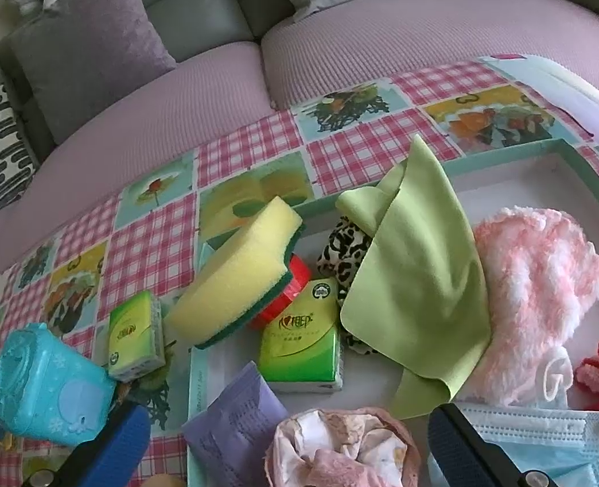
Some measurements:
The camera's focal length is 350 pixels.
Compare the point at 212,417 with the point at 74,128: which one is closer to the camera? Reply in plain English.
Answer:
The point at 212,417 is closer.
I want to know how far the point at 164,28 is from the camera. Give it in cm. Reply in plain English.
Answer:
The depth is 77.6 cm.
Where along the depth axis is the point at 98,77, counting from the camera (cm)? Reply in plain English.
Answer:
It's about 71.2 cm away.
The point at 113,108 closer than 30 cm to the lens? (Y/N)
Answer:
N
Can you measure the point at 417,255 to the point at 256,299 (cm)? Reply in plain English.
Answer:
Around 8.6 cm.
